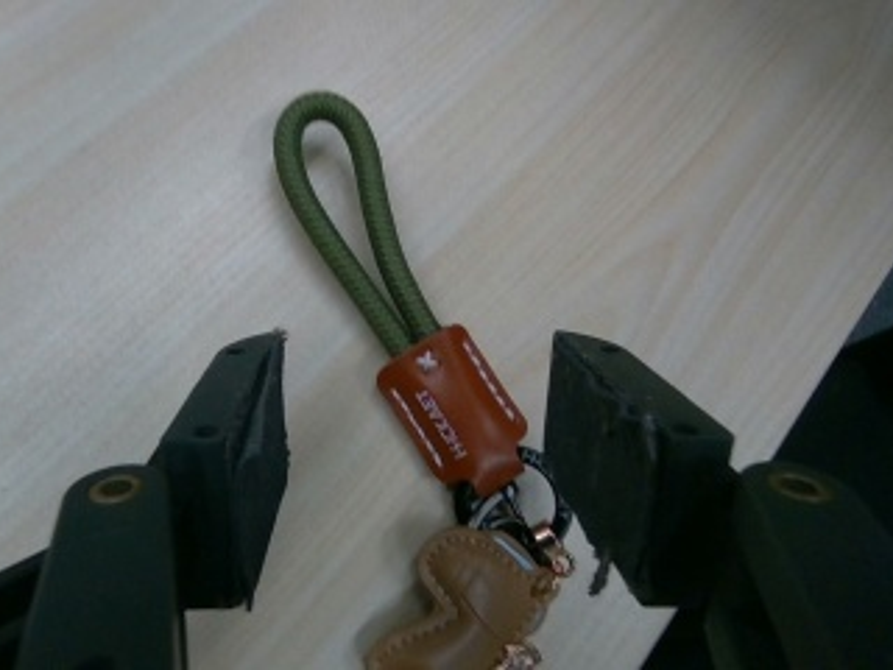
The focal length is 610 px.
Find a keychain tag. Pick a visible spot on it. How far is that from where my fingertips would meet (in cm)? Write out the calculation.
Where the fingertips would meet: at (419, 375), depth ≈ 11.4 cm
Keychain tag: at (447, 397), depth ≈ 14.0 cm
Ahead = object depth − fingertip depth = 14.0 − 11.4 = 2.6 cm
Right of the fingertips ≈ 0.9 cm
Down from the fingertips ≈ 0.7 cm
Distance = √(ahead² + right² + down²) = √(2.6² + 0.9² + 0.7²) = 2.8 cm
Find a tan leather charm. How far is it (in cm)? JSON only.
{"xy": [492, 590], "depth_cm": 13.5}
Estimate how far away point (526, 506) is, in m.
0.147
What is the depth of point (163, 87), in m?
0.154
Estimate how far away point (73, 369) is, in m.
0.138
